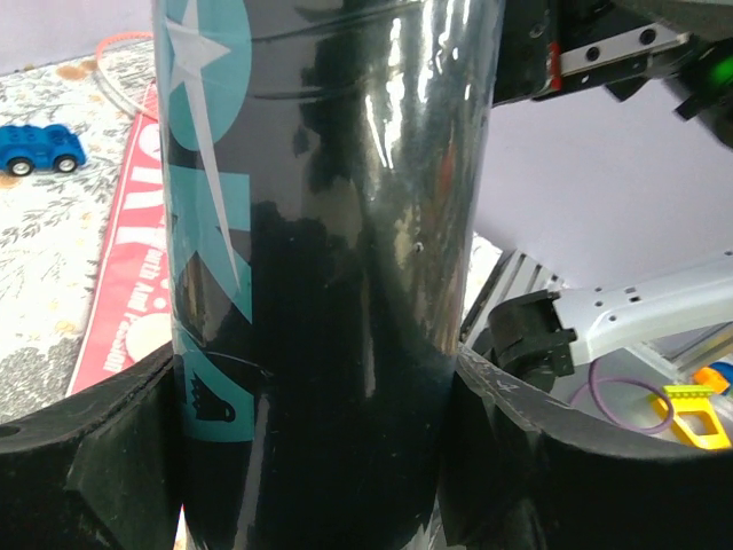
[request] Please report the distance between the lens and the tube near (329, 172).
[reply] 73 mm from the camera.
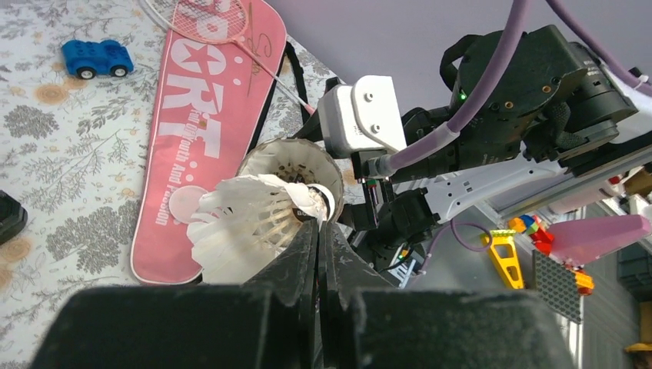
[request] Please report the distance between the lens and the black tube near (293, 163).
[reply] 211 mm from the camera.
